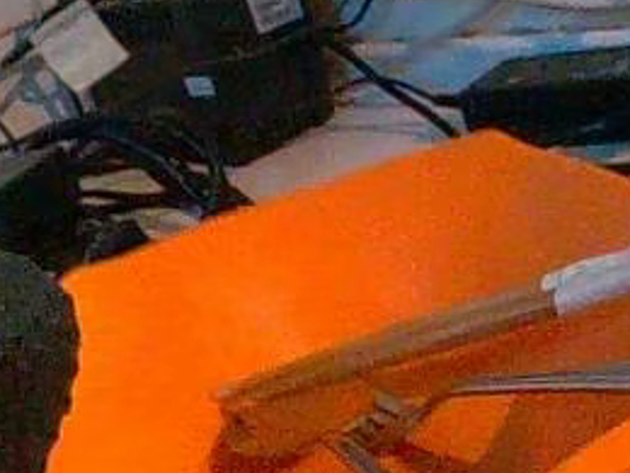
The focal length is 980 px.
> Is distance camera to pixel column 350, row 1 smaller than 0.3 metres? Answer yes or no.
No
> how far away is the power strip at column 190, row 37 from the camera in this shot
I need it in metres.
It's roughly 0.580 metres from the lens.
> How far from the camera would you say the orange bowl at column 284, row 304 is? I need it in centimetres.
It's about 31.6 centimetres away.
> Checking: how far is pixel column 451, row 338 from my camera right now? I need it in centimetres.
Maybe 22.8 centimetres.
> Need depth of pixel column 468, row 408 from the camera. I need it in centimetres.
Somewhere near 24.6 centimetres.
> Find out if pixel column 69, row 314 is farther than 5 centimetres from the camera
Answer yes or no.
Yes
